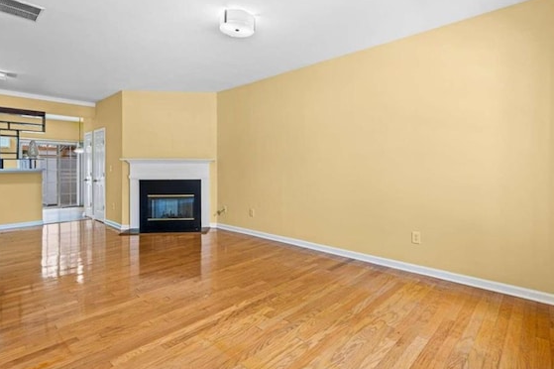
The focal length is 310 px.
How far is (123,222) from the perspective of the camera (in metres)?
5.73

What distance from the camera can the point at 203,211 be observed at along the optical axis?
5852 mm

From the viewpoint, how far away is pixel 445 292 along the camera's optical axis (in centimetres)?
296

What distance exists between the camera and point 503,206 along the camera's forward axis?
2876 mm

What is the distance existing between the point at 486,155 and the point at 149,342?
329cm

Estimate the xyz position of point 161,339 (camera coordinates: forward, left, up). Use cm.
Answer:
(217, 81, -108)

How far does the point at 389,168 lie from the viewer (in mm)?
3609

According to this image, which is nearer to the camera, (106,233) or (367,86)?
(367,86)

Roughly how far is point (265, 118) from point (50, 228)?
15.3 feet

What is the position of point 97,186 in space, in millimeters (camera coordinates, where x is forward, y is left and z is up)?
(6765, 3949, -48)

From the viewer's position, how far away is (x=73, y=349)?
6.72 ft

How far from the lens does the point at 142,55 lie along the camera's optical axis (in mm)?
3957

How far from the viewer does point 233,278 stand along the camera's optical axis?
3.32m

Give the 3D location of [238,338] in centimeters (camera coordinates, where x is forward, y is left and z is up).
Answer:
(219, 27, -108)

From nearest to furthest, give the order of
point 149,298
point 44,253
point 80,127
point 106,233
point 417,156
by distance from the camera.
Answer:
1. point 149,298
2. point 417,156
3. point 44,253
4. point 106,233
5. point 80,127

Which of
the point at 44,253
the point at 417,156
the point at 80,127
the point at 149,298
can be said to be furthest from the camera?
the point at 80,127

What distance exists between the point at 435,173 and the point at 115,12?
3580 millimetres

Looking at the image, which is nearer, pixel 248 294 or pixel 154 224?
pixel 248 294

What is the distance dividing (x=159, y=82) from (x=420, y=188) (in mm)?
4412

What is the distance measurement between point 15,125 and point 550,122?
8.86 meters

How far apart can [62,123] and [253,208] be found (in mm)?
6985

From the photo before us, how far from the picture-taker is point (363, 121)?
3825mm

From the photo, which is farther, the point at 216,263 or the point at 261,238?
the point at 261,238
